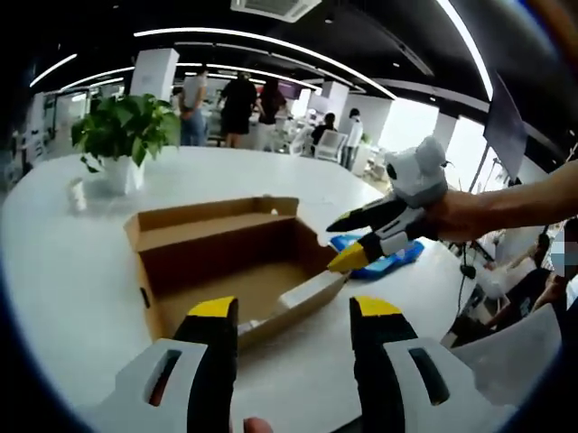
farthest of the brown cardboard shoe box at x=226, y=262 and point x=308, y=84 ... point x=308, y=84
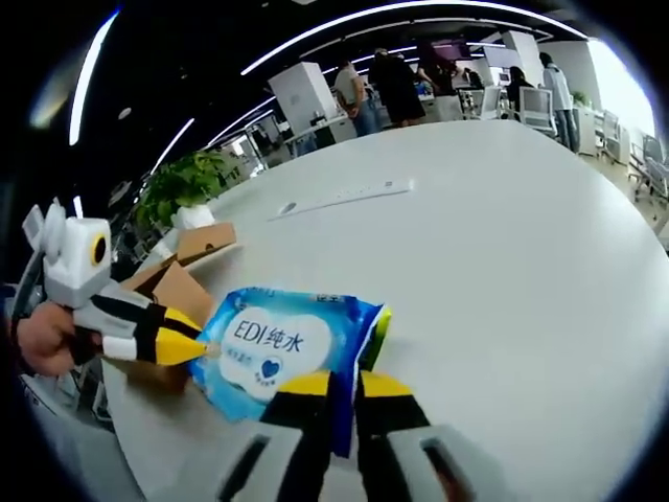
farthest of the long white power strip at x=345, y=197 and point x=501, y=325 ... long white power strip at x=345, y=197
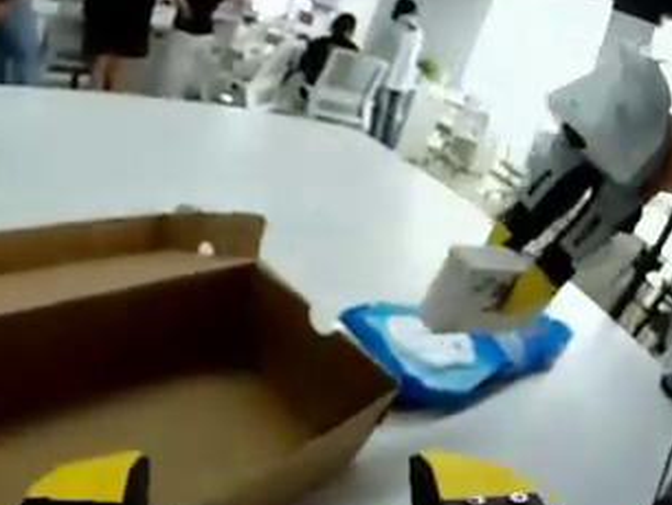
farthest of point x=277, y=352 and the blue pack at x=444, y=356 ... blue pack at x=444, y=356
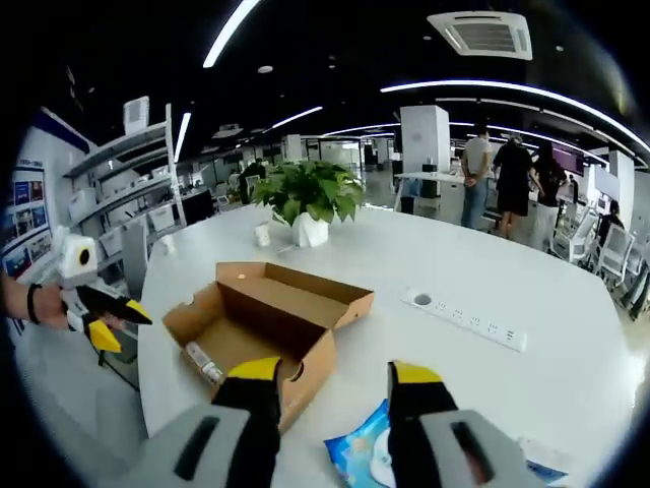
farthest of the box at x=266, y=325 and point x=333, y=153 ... point x=333, y=153
